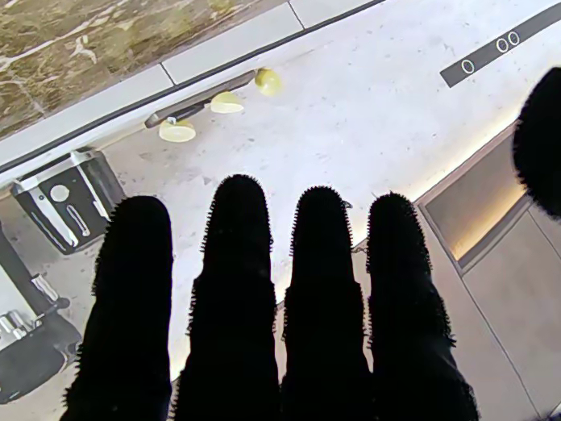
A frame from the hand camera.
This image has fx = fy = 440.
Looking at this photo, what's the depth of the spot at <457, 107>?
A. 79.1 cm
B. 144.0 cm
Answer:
A. 79.1 cm
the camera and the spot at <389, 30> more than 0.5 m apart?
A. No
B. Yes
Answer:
B. Yes
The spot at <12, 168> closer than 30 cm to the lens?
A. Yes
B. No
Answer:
B. No
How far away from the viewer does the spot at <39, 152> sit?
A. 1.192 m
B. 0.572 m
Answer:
B. 0.572 m
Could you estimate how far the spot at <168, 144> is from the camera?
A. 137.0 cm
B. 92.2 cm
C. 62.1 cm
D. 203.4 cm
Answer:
C. 62.1 cm
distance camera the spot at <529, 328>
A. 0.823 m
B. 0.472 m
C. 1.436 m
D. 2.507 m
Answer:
A. 0.823 m
